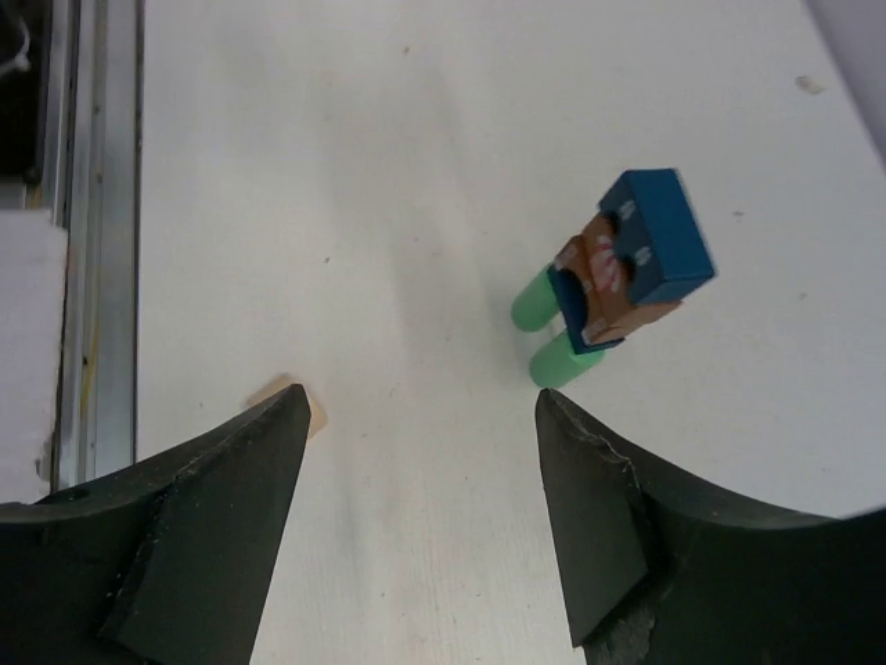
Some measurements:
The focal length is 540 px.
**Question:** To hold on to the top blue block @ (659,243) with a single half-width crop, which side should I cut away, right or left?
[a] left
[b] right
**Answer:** a

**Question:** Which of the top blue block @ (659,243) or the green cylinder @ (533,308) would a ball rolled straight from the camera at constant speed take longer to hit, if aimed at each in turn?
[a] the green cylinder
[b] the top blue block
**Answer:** a

